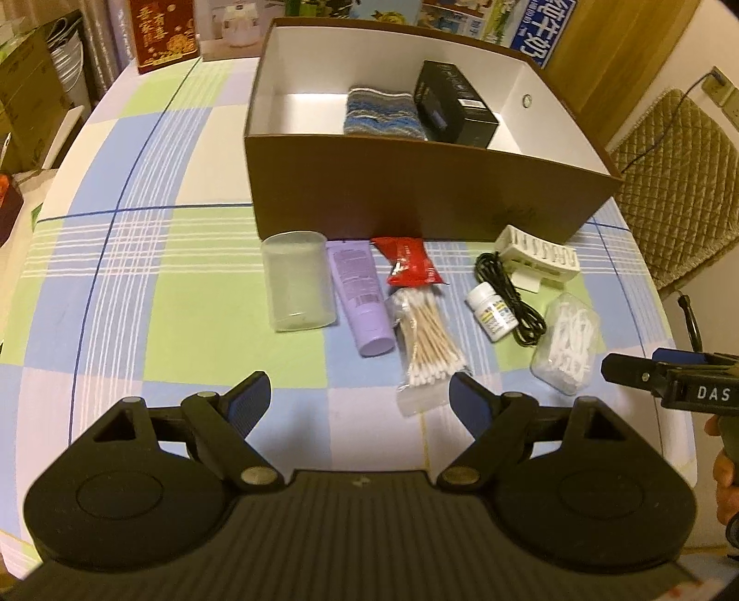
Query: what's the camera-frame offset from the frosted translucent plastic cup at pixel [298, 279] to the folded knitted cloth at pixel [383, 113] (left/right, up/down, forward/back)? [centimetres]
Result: right by 7.4cm, then up by 19.9cm, then forward by 9.0cm
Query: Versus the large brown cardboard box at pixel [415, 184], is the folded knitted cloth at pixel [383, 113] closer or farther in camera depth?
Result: farther
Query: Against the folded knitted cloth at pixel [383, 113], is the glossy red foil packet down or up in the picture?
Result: down
